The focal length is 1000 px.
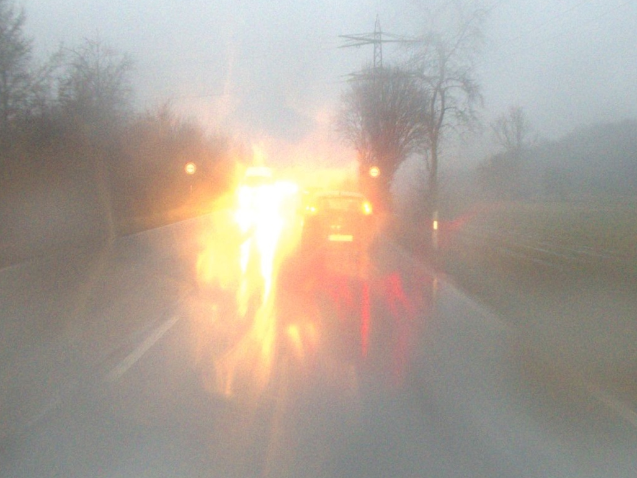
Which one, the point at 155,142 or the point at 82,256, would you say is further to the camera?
the point at 155,142

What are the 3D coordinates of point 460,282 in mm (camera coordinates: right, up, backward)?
(2423, -697, -17091)

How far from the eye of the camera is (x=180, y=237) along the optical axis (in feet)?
188

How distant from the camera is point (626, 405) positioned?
7183 millimetres

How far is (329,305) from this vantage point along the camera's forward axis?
20.3 metres

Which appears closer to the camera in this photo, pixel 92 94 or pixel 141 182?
pixel 92 94

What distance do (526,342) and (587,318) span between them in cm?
215

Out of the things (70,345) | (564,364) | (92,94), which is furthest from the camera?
(92,94)

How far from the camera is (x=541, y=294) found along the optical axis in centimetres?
1377

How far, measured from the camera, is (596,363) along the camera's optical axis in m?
9.12

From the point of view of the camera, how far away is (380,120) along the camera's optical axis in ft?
187

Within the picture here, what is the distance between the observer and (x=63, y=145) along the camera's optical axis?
43426mm

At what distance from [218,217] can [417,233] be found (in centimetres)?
3383

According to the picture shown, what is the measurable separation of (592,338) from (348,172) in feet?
155

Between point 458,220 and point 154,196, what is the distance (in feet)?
116

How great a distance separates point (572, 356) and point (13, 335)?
5.64m

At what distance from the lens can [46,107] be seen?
43.5m

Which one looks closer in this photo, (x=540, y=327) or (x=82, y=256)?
(x=540, y=327)

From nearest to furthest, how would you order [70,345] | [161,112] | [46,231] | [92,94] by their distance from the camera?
[70,345]
[46,231]
[92,94]
[161,112]

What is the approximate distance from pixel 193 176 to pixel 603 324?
47.8 metres

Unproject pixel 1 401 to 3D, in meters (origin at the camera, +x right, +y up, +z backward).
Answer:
(-2.27, -1.11, -7.29)

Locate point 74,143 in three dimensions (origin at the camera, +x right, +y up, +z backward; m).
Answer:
(-10.58, 3.98, -43.47)

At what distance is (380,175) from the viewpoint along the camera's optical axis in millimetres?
57233
